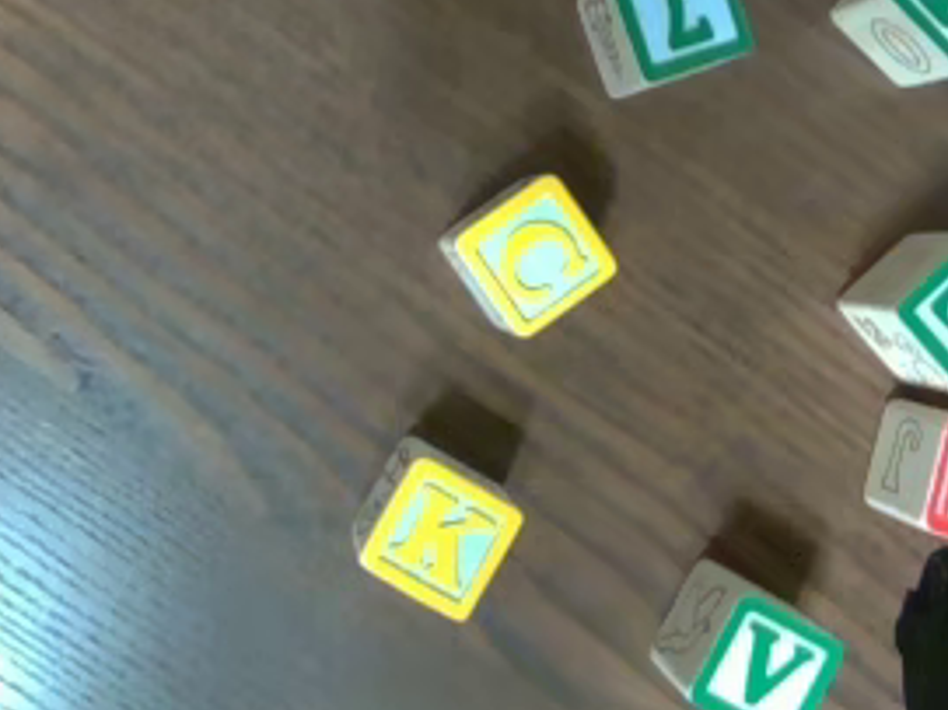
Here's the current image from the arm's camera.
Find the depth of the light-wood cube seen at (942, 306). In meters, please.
Approximately 0.281 meters

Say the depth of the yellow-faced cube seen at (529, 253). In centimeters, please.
Approximately 27.5 centimeters

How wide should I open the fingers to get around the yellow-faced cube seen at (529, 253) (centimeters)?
Approximately 3.3 centimeters

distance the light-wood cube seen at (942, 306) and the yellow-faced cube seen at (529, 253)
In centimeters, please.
Approximately 10.5 centimeters

